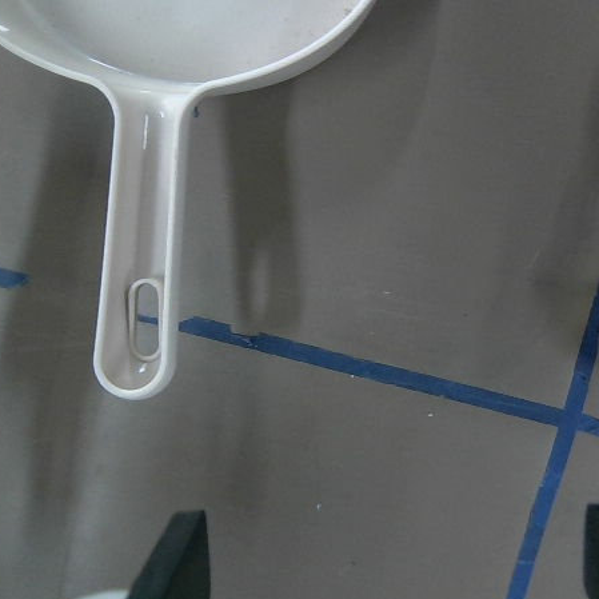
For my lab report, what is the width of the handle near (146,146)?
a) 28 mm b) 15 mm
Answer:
a)
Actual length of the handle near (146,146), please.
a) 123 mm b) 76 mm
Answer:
a)
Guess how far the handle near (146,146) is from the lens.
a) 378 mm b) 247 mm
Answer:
b)
